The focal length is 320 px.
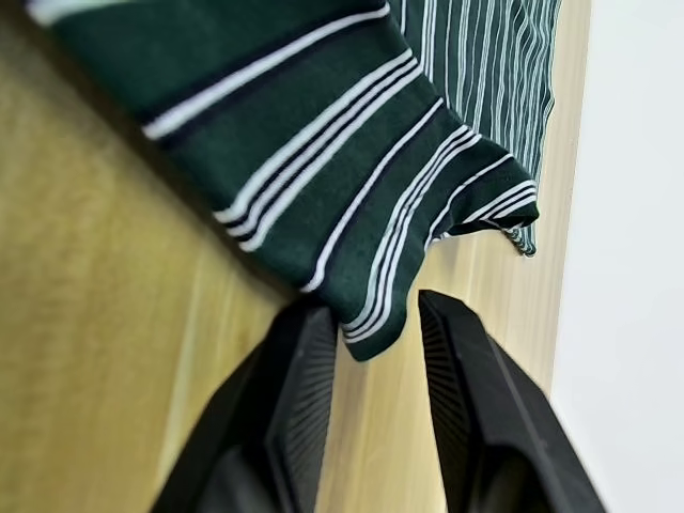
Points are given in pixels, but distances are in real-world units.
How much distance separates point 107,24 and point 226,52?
0.073 ft

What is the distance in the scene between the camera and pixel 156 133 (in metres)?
0.067

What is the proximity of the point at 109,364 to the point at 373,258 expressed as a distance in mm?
72

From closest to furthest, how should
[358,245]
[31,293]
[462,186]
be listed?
[31,293] < [358,245] < [462,186]

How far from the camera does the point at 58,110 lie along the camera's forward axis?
0.060 m

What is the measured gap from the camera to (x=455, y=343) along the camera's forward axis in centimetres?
6.7

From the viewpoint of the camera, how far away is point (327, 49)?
0.086 metres

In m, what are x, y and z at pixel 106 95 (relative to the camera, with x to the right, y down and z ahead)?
(-0.049, -0.036, 0.066)

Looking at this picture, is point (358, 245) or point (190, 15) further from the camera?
point (358, 245)

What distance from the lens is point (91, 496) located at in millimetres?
70

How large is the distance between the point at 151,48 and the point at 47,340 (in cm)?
5.9

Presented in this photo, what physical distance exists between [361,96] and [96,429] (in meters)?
0.108

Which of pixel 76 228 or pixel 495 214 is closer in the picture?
pixel 76 228

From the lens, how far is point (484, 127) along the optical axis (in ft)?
0.677

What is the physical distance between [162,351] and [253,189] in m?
0.045

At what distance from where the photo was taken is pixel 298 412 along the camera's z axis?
0.208 ft

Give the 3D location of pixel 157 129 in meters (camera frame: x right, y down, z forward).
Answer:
(-0.039, -0.029, 0.067)

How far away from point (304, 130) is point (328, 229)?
0.088 ft

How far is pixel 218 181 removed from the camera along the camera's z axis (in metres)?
0.075

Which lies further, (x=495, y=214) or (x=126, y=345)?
(x=495, y=214)

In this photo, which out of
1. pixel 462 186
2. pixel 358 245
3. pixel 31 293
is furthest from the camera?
pixel 462 186

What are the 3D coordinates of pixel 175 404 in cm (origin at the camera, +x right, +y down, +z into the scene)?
(-4.3, 3.3, 8.1)

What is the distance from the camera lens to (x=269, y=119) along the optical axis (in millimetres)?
80
